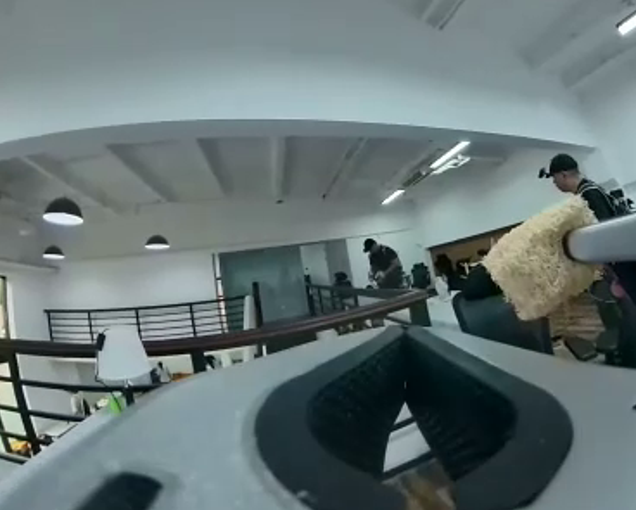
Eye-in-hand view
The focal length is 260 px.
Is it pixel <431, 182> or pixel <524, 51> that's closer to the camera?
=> Pixel <524, 51>.
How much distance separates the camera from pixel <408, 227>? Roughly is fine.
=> 23ft.
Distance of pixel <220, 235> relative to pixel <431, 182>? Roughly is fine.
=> 18ft.
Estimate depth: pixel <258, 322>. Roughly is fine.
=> 21ft.
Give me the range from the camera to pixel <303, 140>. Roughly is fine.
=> 15ft.
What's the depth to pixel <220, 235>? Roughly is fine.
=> 22ft.
